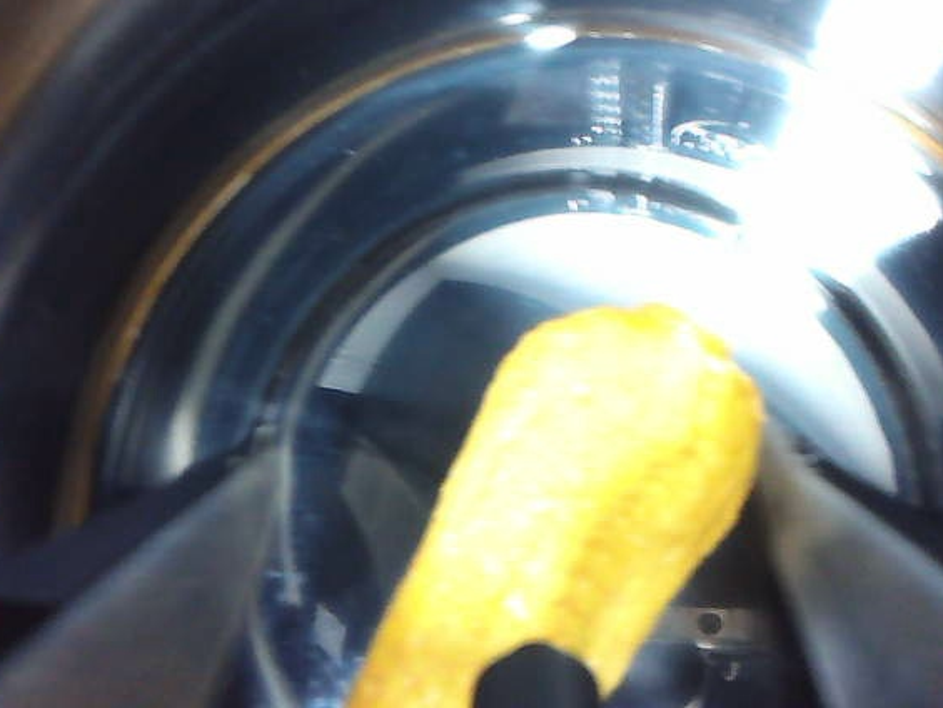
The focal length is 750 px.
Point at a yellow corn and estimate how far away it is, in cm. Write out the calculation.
Position in the image: (595, 460)
Opposite edges: (447, 477), (681, 588)
Span in the image = √((681 - 447)² + (588 - 477)²) = 259 px
Real span ≈ 3.7 cm
Depth = focal length · real span / span in the image = 750 · 3.7 / 259 = 10.7 cm
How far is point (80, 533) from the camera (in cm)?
9.0
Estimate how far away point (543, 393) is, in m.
0.108
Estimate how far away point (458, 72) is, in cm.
13.3
